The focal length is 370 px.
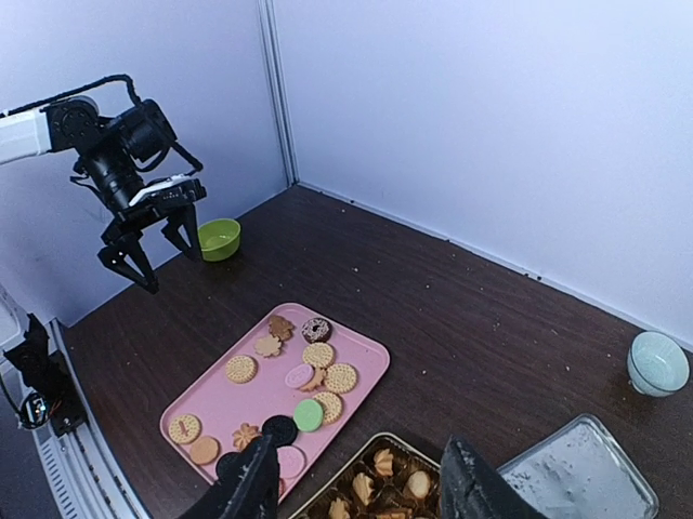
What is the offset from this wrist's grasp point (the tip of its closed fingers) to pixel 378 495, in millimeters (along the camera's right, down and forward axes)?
(26, 200, 242)

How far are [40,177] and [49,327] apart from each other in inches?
12.82

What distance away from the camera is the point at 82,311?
0.675 meters

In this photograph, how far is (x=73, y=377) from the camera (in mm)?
508

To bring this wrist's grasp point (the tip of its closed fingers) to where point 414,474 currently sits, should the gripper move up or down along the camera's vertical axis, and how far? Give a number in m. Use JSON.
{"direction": "down", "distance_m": 0.185}

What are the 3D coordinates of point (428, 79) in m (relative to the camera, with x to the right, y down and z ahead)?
(0.137, -0.320, 0.602)

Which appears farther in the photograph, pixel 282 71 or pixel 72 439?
pixel 282 71

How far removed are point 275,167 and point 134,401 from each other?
69.9 cm

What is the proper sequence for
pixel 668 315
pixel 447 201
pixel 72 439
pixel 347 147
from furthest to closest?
pixel 347 147 → pixel 447 201 → pixel 668 315 → pixel 72 439

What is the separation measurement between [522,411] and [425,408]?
137 millimetres

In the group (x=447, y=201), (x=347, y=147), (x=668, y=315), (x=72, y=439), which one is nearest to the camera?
(x=72, y=439)

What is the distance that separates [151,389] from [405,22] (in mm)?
760

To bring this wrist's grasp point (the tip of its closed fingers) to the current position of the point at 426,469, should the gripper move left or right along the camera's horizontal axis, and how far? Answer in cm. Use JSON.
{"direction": "right", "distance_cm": 8.0}

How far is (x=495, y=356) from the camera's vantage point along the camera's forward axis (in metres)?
0.512

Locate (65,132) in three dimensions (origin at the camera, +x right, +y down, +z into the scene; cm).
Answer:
(-33.7, -14.6, 32.3)

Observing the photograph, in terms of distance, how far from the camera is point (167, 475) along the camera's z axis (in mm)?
389

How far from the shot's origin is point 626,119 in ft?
1.332

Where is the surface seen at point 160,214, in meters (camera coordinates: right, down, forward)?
(-0.237, -0.052, 0.412)

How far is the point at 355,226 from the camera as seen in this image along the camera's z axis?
806mm

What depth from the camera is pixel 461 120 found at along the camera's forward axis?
1.979ft

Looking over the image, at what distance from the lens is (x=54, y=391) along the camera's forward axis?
0.448 metres

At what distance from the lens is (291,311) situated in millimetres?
612

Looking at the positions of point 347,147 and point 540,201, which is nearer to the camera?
point 540,201

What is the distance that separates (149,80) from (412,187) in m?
0.601

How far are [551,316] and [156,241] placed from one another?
2.746 feet

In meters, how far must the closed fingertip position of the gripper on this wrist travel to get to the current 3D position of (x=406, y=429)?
0.390

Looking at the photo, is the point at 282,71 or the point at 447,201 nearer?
the point at 447,201
